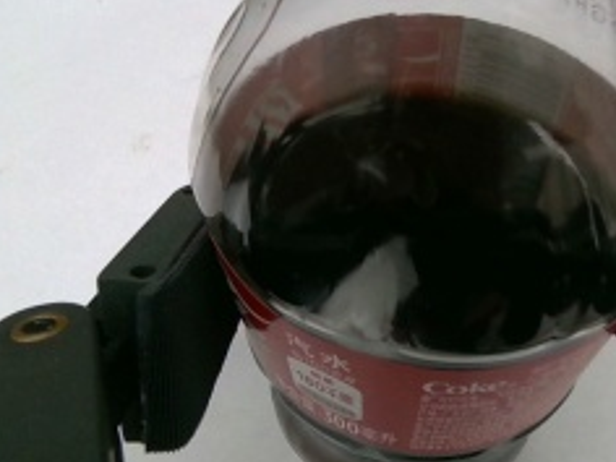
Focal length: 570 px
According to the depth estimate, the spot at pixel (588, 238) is 6.7 cm from the camera.
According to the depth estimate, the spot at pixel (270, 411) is 18.7 cm from the camera.
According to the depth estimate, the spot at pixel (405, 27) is 6.7 cm from the camera.
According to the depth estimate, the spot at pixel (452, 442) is 8.1 cm from the camera.
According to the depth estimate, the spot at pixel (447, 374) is 6.6 cm from the camera.
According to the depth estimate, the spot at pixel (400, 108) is 6.7 cm from the camera.
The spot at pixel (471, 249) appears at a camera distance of 6.5 cm.
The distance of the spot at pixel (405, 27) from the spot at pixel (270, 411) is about 14.7 cm.
